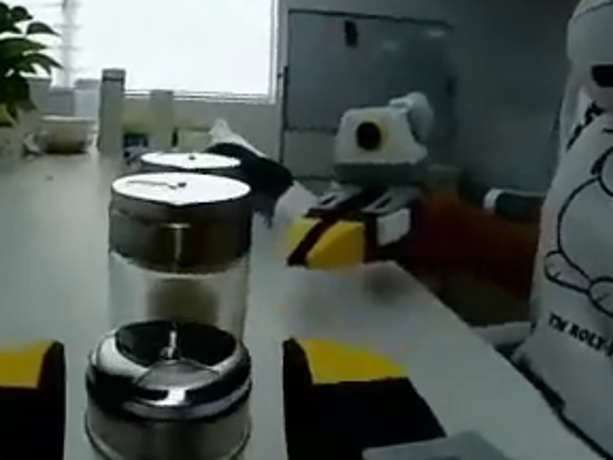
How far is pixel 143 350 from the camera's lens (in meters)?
0.114

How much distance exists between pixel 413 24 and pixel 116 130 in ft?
5.846

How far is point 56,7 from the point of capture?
197.5 centimetres

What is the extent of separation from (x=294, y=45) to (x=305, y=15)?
0.543 feet

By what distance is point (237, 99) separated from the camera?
89.05 inches

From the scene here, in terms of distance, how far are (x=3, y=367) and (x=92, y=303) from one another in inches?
9.68

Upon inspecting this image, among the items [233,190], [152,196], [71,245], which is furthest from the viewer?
[71,245]

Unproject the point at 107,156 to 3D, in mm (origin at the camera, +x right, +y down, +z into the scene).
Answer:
(-505, -182, 1050)

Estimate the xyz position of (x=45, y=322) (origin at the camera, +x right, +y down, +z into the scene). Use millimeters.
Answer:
(-172, 71, 266)

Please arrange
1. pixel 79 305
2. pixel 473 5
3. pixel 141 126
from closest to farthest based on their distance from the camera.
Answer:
pixel 79 305 < pixel 141 126 < pixel 473 5

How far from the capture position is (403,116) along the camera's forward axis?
360 millimetres

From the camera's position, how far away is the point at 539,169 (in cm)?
261.6

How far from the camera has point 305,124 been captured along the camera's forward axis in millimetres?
2188

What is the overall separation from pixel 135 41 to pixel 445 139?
1802 millimetres

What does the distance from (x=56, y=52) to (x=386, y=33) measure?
1.824 metres

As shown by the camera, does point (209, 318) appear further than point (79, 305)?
No

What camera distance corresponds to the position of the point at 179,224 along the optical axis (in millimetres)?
146

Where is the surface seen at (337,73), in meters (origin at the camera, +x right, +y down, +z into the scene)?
(0.177, -0.766, 2.156)

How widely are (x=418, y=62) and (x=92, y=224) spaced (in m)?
2.138

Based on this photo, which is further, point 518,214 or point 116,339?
point 518,214

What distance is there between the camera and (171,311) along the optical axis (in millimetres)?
152

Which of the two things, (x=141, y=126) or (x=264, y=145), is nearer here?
(x=141, y=126)

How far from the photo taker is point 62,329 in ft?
0.869
